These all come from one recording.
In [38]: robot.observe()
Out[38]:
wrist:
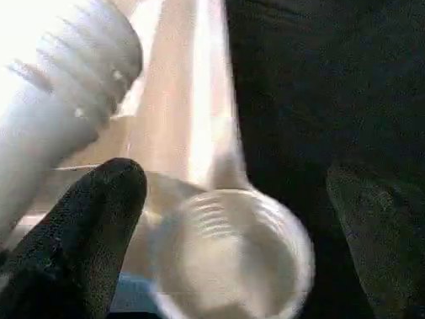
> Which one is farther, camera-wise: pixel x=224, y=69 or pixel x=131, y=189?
Pixel x=224, y=69 is more distant.
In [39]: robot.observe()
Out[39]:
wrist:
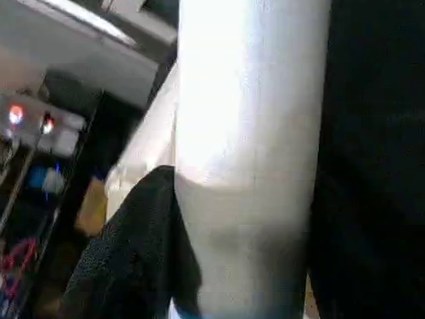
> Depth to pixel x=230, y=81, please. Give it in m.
Estimated at 0.072 metres.
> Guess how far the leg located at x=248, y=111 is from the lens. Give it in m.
About 0.072 metres from the camera.
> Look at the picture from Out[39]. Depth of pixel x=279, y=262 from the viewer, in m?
Pixel x=279, y=262 sits about 0.079 metres away.
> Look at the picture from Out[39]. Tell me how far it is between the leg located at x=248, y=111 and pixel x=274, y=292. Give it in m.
I'd say 0.044 metres.
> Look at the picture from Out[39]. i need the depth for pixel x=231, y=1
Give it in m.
It's 0.069 metres away.
